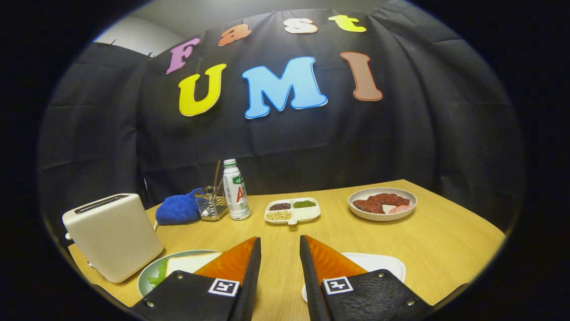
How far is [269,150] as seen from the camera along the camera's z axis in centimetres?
68.9

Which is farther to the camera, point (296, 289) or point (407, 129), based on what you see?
point (407, 129)

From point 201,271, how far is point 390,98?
2.771 feet

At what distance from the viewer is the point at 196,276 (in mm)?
58

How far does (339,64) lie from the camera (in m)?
0.601

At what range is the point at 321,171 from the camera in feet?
2.197

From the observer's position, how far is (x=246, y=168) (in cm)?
71.3

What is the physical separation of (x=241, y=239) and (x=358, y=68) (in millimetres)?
855

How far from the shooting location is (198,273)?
0.224 feet

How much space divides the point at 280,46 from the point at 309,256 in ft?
2.964

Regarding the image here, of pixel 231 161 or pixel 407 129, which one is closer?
pixel 231 161

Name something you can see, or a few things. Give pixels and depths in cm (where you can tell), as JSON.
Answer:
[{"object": "blue cloth", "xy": [178, 209], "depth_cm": 44.9}, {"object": "bread slice", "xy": [190, 262]}, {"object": "wooden table", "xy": [451, 237]}]

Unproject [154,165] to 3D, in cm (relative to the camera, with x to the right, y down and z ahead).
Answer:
(-79.1, 1.8, 78.8)

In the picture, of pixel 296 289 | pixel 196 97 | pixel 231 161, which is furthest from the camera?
pixel 196 97

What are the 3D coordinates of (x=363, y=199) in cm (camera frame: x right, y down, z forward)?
(24.0, 13.4, 45.9)

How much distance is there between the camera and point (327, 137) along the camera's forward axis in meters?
0.649

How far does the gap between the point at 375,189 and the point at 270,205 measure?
358 millimetres

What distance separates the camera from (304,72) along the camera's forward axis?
0.623m
